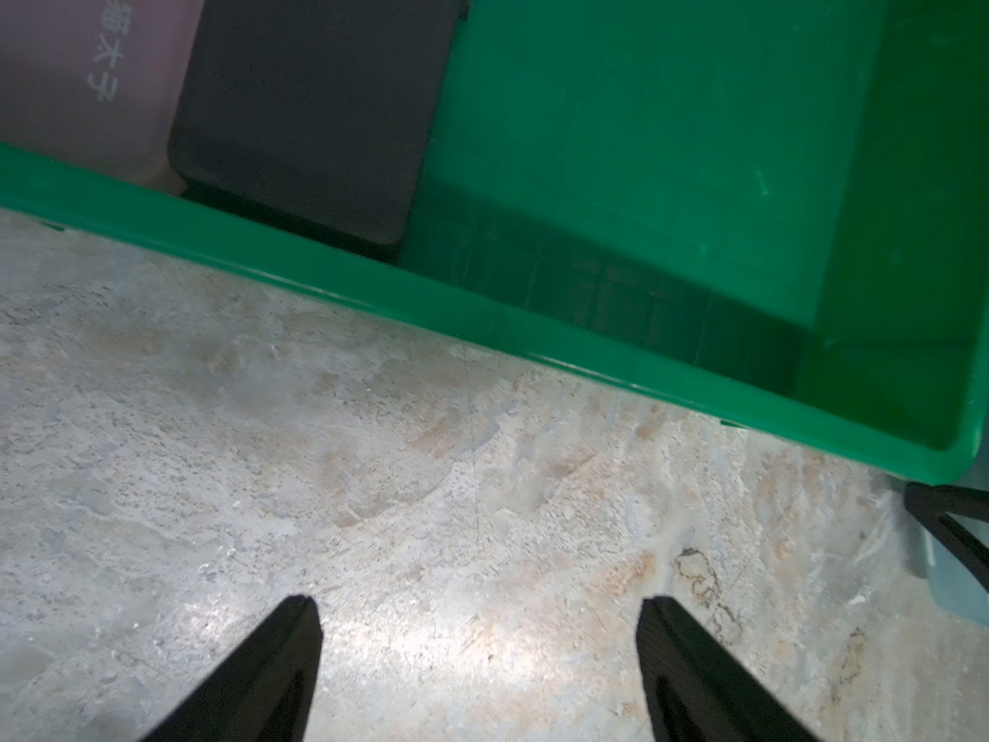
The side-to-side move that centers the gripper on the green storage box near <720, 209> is 10.7 cm to the right.
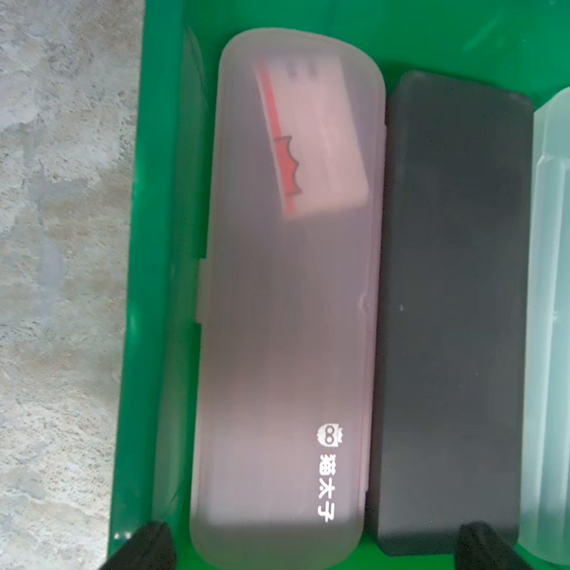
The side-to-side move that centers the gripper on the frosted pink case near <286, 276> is 1.2 cm to the left.
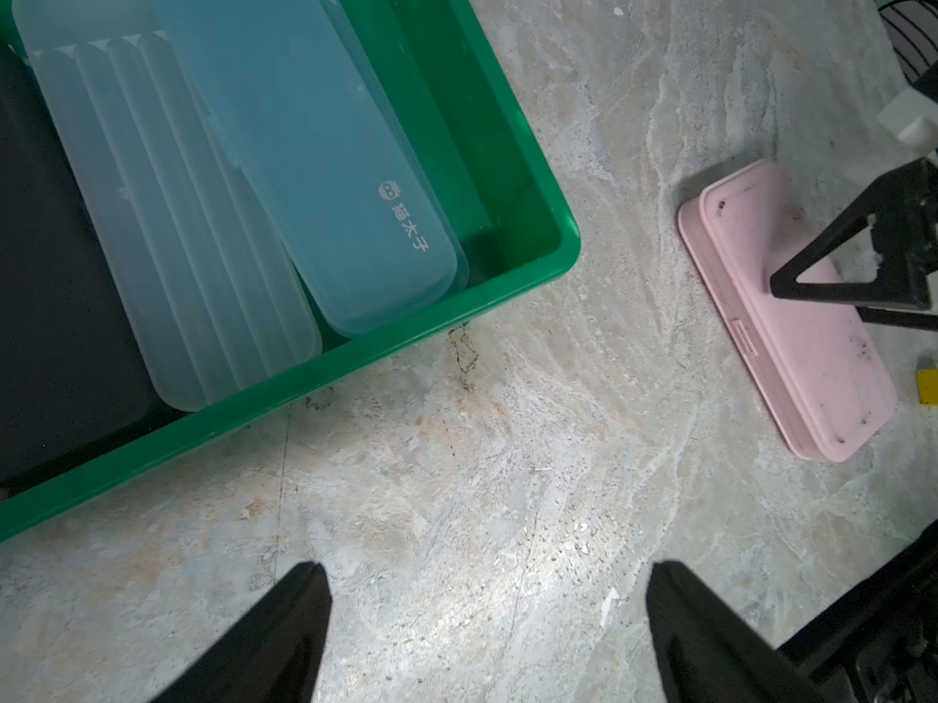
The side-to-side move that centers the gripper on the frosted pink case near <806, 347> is 23.4 cm to the right.
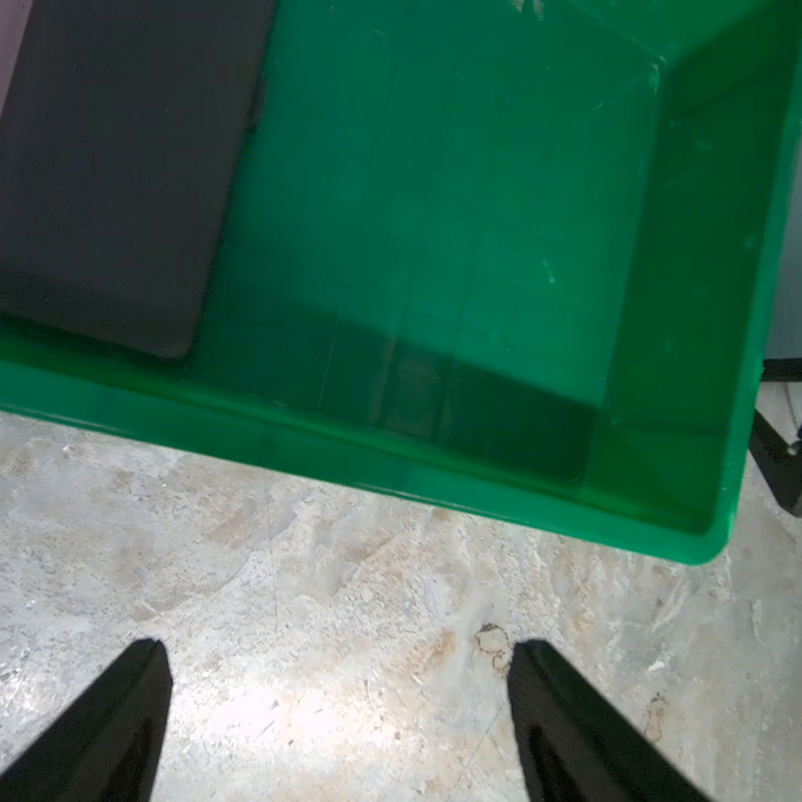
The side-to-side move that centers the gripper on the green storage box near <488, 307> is 6.8 cm to the right.
